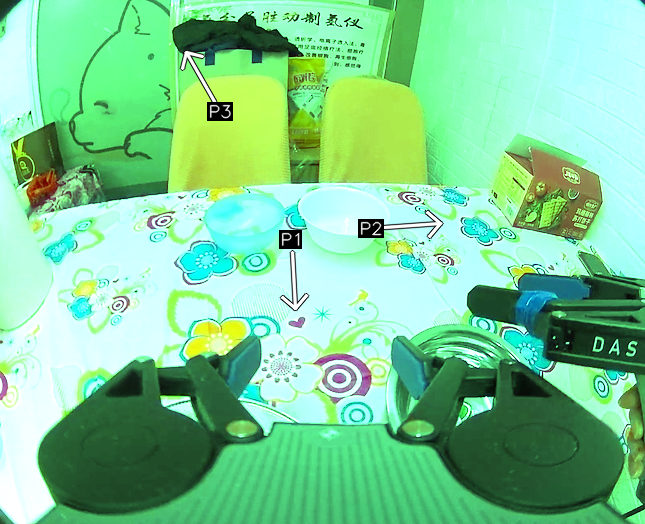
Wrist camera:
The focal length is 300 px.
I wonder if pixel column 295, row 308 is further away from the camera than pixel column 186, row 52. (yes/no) no
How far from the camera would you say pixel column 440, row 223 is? 46.2 cm
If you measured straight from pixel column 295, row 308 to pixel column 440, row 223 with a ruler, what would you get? 28.7 cm
